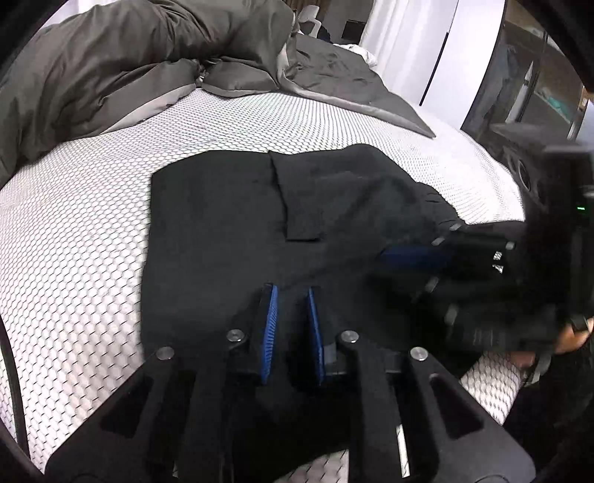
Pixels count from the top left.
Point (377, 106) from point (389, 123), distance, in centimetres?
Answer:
6.2 centimetres
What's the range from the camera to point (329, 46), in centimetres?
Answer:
74.7 centimetres
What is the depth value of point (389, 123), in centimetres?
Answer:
55.9 centimetres
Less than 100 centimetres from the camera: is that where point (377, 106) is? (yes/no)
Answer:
Yes
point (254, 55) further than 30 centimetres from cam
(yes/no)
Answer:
Yes
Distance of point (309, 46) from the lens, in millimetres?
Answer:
682 millimetres
